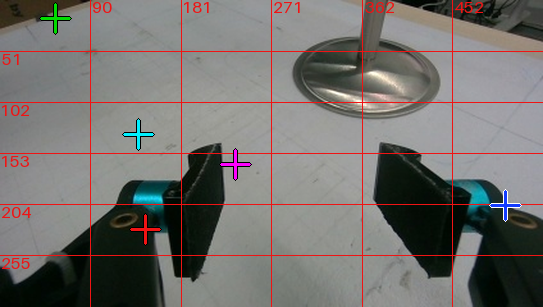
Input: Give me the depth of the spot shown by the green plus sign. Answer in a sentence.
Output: In camera coordinates, the spot shown by the green plus sign has a depth of 45.3 cm.
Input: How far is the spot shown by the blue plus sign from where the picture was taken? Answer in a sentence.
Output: The distance from the camera to the spot shown by the blue plus sign is 7.1 cm.
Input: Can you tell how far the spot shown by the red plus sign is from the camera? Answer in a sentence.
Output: The range from the camera to the spot shown by the red plus sign is 6.2 cm.
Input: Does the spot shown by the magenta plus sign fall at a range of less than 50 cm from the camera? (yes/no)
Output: Yes.
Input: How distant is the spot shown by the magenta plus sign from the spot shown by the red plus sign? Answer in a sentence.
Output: The distance separating the spot shown by the red plus sign and the spot shown by the magenta plus sign is roughly 16.0 cm.
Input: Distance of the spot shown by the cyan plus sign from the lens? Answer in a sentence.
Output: From the lens, the spot shown by the cyan plus sign is about 25.2 cm away.
